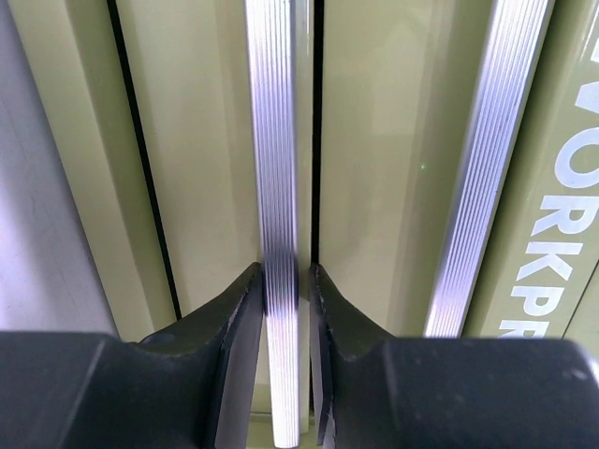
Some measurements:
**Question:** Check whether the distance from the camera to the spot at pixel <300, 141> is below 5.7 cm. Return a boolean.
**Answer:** False

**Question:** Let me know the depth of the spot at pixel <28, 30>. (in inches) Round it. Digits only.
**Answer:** 4

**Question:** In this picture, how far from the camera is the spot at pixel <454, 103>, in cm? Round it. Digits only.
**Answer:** 11

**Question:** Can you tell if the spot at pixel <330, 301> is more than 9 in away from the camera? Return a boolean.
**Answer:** False

